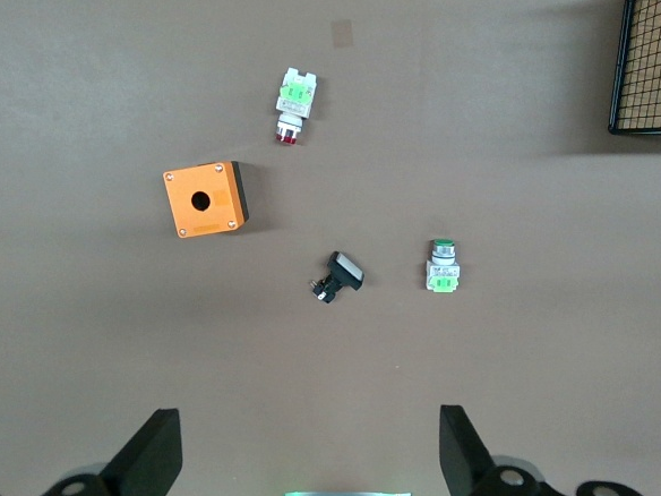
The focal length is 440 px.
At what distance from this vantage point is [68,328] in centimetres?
61.6

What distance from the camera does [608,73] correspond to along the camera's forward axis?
20.22 inches

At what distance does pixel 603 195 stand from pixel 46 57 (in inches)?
27.89

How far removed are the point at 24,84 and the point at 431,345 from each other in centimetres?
61.7

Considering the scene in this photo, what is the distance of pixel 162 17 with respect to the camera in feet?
1.696

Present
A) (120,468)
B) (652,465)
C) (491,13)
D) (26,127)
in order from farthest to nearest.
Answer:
(652,465) → (26,127) → (491,13) → (120,468)

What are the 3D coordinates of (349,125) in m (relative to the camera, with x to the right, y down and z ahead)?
(0.023, -0.151, 0.539)

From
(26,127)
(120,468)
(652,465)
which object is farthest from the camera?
(652,465)

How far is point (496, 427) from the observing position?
2.077 feet

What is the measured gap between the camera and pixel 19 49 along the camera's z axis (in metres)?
0.531

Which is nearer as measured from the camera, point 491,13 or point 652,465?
point 491,13

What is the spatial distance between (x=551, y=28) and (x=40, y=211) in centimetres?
67.6

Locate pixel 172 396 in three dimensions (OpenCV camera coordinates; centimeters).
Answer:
(-22.9, 21.6, 63.8)

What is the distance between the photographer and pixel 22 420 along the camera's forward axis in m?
0.655

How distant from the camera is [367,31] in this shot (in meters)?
0.513

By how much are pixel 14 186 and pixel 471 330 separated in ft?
2.074

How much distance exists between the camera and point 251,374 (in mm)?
625

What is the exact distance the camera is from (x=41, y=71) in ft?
1.758

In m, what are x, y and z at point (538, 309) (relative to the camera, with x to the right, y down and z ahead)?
(0.282, 0.084, 0.587)

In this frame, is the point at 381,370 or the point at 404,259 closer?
the point at 404,259

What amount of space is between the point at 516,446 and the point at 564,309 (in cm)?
22.2

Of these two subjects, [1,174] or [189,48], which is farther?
[1,174]

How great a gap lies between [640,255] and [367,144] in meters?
0.388
